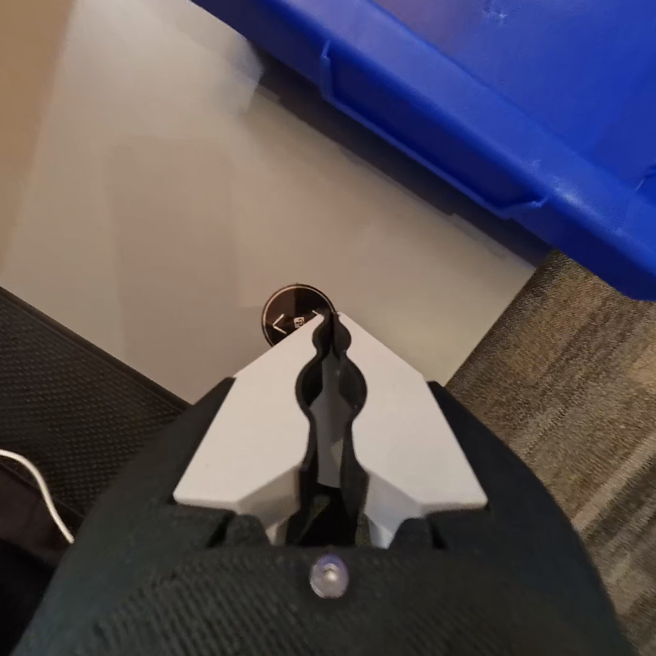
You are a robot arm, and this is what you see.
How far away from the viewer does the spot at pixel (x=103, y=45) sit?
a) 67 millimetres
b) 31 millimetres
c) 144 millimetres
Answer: c) 144 millimetres
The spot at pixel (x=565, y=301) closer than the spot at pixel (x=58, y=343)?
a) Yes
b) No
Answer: b) No
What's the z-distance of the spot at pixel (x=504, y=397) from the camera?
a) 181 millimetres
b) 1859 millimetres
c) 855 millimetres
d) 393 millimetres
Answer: c) 855 millimetres
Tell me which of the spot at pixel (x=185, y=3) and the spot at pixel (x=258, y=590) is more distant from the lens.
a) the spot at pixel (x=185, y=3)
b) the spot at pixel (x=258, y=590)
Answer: a) the spot at pixel (x=185, y=3)
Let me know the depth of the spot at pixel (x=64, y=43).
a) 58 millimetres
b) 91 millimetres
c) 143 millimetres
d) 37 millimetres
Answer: c) 143 millimetres
